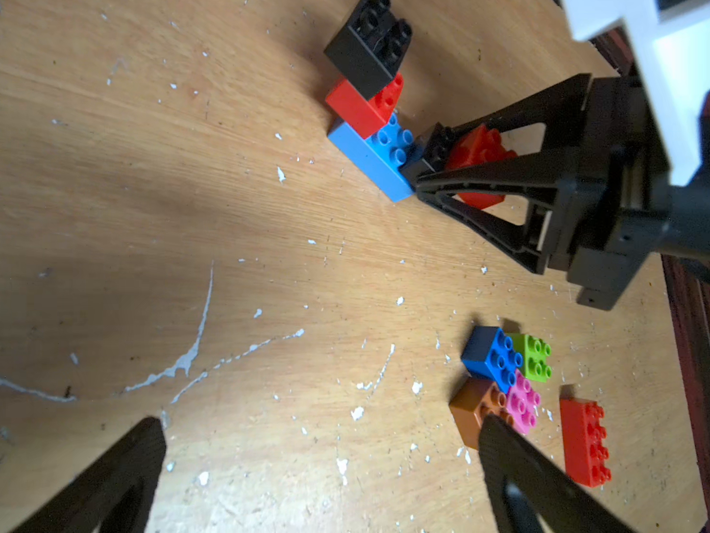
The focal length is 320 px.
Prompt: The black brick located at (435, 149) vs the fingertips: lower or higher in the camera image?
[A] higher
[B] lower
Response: [A] higher

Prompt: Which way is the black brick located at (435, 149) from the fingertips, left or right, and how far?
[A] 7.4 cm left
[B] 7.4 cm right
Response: [B] 7.4 cm right

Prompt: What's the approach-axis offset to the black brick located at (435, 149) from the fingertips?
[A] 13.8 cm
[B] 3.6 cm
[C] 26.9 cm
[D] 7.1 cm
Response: [A] 13.8 cm

